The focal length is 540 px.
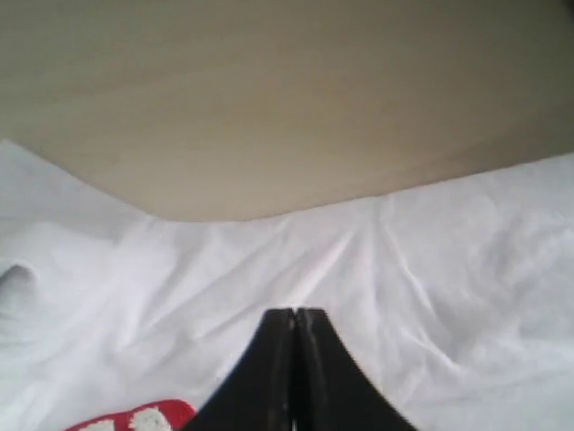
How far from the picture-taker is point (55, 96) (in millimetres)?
331

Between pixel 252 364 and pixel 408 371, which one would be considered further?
pixel 408 371

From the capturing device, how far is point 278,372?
0.088m

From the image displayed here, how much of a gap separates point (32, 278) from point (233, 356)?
0.358ft

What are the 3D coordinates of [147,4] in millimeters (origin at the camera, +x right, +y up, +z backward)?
(-93, 140, -358)

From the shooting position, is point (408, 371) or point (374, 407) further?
point (408, 371)

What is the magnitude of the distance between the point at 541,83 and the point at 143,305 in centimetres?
27.3

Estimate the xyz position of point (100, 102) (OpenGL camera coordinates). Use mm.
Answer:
(-115, 69, -332)

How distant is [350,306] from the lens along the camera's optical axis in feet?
0.917

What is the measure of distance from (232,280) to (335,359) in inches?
7.58

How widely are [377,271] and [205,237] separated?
0.311 ft

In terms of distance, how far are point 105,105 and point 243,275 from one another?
141 millimetres

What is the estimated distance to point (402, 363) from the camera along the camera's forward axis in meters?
0.269

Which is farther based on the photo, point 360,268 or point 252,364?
point 360,268

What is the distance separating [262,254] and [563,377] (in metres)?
0.159

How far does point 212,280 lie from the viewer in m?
0.282

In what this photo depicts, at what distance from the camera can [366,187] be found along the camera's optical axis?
310 mm

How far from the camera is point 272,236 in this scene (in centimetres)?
29.4

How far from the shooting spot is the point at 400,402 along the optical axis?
0.862 ft

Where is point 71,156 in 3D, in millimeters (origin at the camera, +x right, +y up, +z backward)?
(-126, 34, -317)

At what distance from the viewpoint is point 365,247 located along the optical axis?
29.3 cm
